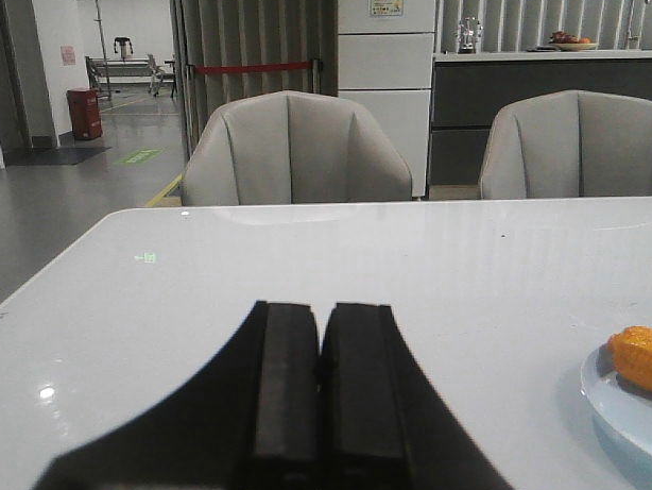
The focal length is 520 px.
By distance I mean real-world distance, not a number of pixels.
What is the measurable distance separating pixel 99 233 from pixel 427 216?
516 mm

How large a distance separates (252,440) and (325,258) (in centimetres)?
61.6

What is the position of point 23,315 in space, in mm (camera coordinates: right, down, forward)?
(-322, 74, 563)

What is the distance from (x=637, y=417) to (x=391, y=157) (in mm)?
797

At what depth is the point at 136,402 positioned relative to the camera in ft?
1.385

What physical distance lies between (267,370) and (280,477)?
0.021m

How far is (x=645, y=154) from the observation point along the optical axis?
1.057m

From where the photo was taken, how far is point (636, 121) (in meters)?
1.064

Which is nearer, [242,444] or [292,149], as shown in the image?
[242,444]

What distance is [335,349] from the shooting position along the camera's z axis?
98mm

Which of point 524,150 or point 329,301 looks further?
point 524,150

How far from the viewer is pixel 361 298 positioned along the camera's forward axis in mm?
580

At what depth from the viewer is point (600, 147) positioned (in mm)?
1090

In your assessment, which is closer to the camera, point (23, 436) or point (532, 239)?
point (23, 436)

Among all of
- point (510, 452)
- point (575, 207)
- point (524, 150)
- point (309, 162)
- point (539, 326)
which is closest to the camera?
point (510, 452)

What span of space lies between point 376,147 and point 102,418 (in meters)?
0.852

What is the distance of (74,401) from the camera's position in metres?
0.425

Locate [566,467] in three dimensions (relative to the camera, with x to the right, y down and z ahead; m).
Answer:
(0.158, 0.146, 0.352)

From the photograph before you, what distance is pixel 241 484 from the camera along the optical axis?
0.067 meters

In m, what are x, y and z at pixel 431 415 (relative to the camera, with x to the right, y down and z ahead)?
(0.016, 0.026, 0.082)

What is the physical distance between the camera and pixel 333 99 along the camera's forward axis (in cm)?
120.0

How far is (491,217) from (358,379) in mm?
793

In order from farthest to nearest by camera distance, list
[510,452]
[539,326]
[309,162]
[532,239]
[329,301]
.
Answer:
[309,162]
[532,239]
[329,301]
[539,326]
[510,452]
